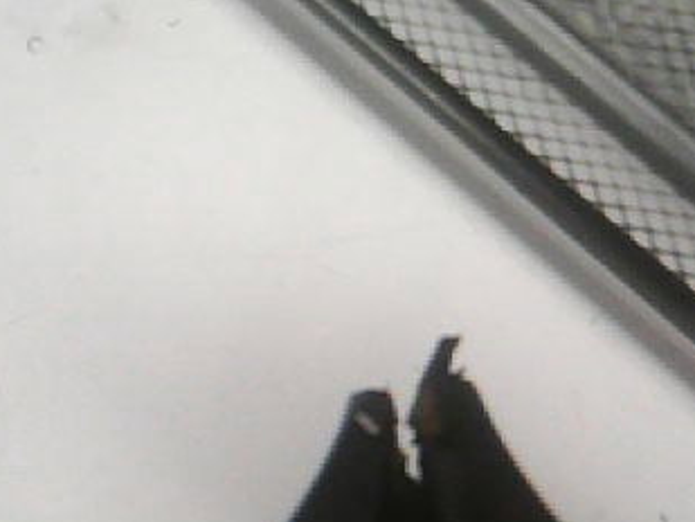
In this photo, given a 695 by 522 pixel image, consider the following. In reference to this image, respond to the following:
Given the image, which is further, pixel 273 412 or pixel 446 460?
pixel 273 412

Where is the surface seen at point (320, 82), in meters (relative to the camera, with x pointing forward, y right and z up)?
(0.225, -0.006, 0.037)

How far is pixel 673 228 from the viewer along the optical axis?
7.72 inches

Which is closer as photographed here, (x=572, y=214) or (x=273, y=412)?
(x=572, y=214)

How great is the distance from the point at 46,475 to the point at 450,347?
8.2 centimetres

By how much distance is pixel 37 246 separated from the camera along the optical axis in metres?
0.224

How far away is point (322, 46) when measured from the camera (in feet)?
0.738

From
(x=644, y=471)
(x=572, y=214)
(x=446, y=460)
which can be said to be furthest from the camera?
(x=644, y=471)

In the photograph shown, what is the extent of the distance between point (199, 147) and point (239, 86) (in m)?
0.015

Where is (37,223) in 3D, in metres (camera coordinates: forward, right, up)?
(0.225, -0.062, 0.008)

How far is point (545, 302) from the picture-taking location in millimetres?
222

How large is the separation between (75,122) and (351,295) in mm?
66

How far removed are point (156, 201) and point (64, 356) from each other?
0.035m

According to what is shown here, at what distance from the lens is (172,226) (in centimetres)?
22.4

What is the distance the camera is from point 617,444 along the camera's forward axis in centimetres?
22.0

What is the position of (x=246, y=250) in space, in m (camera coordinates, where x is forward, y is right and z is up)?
(0.224, -0.020, 0.002)

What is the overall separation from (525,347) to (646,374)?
2.5 centimetres

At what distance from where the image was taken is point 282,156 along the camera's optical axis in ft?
0.735

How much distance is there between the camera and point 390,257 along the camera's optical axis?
22.3 cm

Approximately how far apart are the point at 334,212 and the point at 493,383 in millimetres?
47

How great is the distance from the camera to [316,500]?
9.1cm

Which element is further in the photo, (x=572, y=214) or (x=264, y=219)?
(x=264, y=219)

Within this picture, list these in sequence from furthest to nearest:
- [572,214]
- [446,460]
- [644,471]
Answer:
[644,471] > [572,214] > [446,460]
